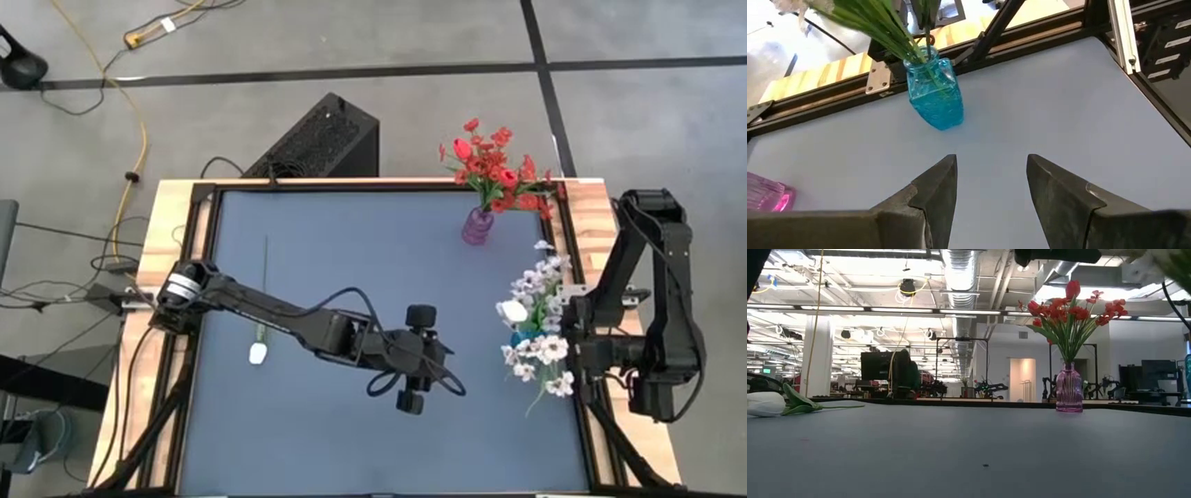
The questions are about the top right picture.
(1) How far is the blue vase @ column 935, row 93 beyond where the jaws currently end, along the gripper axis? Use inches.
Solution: Around 7.6 inches
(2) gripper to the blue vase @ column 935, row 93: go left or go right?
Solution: Left
